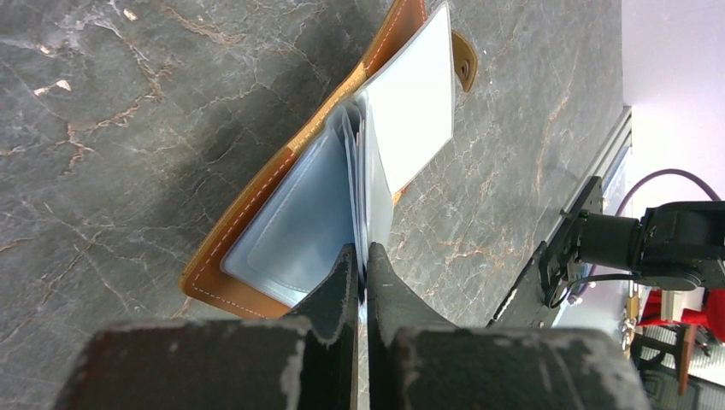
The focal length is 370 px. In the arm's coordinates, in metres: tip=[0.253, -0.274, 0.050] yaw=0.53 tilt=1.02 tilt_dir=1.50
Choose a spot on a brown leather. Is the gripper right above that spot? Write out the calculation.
Brown leather: at (207, 284)
Where the gripper would land: (303, 237)
Error right in the picture: about -0.054 m
Error up in the picture: about -0.007 m
Picture right, in the arm's axes = (cos(yaw), sin(yaw)) = (cos(0.53), sin(0.53)) = (0.863, 0.506)
Picture up, in the arm's axes = (-sin(yaw), cos(yaw)) = (-0.506, 0.863)
Move = error right * picture right + error up * picture up = -0.054 * (0.863, 0.506) + (-0.007) * (-0.506, 0.863) = (-0.043, -0.033) m
Goal = tip + move = (0.253, -0.274) + (-0.043, -0.033) = (0.210, -0.307) m
Length of the move = sqrt((-0.043)^2 + (-0.033)^2) = 0.054 m
Lined up (within 0.02 m)? 0.054 >= 0.02, so no
